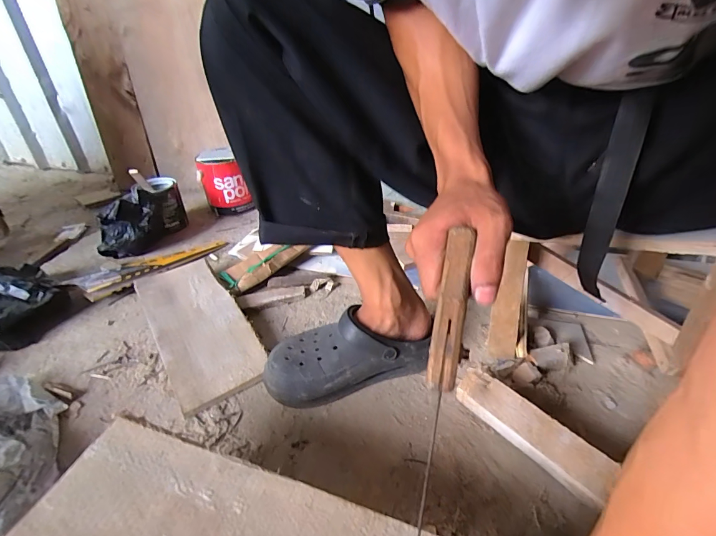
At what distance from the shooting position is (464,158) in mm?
313

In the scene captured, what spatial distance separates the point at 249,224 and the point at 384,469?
0.764 m

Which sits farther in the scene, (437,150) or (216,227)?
(216,227)

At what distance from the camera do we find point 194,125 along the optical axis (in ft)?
3.698

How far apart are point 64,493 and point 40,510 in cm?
1.9

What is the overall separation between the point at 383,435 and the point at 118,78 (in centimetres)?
135.8

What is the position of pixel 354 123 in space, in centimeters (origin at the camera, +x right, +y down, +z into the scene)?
(-0.3, -14.7, 37.1)

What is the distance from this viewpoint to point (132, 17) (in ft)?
3.457

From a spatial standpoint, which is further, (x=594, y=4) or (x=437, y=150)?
(x=437, y=150)

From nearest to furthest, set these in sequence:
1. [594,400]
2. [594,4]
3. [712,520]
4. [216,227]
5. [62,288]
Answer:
[712,520] → [594,4] → [594,400] → [62,288] → [216,227]

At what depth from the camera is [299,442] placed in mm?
483

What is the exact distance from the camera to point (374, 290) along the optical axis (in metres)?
0.502

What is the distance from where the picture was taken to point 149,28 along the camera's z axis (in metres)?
1.040

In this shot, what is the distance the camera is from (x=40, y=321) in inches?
26.12

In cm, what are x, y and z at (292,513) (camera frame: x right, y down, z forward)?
(-5.9, 22.2, 33.1)

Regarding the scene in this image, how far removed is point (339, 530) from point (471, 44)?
442mm

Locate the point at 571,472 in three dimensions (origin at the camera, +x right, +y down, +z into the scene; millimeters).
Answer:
(232, 222, 399)

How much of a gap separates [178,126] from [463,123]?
1.128 meters

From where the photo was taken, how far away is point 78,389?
1.858 feet

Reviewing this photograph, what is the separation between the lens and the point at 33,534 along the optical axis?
32.3 centimetres

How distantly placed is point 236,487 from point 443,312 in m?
0.269

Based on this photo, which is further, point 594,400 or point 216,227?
point 216,227

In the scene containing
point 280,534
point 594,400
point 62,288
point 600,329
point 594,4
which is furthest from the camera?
point 62,288
